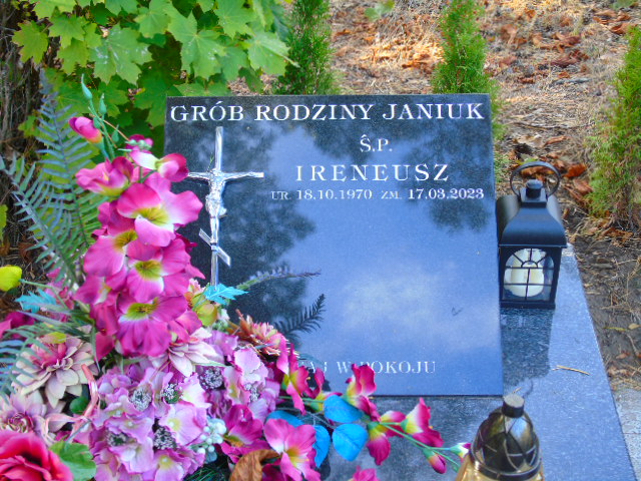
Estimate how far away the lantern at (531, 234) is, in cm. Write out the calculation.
Edge pixels: (529, 161), (535, 308)
Real size: about 27.1 cm
Size in the image = sqrt((535 - 529)^2 + (308 - 161)^2) = 147 px
Focal length: about 1000 px
Distance from the camera = focal length * real size / size in the image = 1000 * 27.1 / 147 = 184.4 cm
